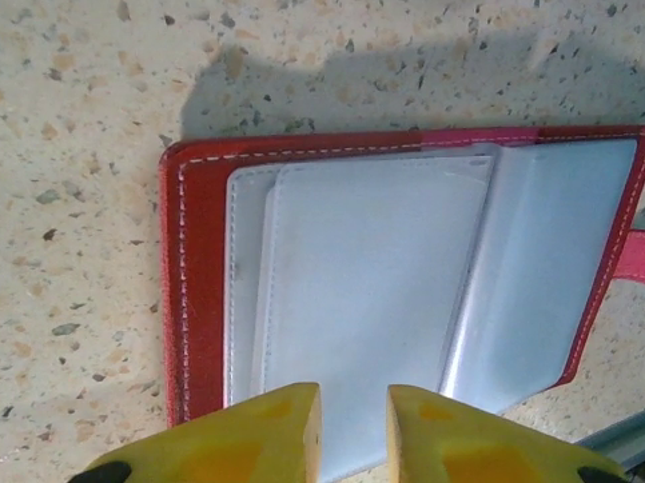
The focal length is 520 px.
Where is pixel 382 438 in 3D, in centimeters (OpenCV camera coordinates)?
(1.8, 5.7, 15.3)

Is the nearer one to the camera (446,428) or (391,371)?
(446,428)

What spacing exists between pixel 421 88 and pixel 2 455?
0.116m

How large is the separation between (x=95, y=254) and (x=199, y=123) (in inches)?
1.21

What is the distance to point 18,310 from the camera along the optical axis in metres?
0.095

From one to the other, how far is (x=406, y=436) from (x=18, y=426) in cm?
8.0

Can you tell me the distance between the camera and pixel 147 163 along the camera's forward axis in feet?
0.311

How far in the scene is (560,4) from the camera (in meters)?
0.126

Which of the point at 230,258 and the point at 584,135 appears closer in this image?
the point at 230,258

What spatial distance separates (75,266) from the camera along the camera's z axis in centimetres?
9.7

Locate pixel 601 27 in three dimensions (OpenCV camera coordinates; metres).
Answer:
(0.077, -0.059, 0.137)

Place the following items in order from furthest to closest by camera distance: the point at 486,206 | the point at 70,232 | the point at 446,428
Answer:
the point at 486,206 → the point at 70,232 → the point at 446,428

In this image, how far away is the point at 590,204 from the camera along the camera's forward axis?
155 mm

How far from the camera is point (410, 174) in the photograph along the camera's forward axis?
0.113m

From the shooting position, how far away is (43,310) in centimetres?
9.8

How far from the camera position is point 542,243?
15.1 centimetres

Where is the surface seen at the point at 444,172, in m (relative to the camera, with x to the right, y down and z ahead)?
(0.028, -0.016, 0.117)

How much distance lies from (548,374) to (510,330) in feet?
0.135

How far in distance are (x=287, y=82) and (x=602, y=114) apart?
10.7cm

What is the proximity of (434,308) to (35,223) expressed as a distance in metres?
0.095

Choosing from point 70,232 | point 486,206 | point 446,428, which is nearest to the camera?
point 446,428

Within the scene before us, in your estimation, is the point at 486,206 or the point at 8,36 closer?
the point at 8,36

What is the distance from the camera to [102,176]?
0.092 metres
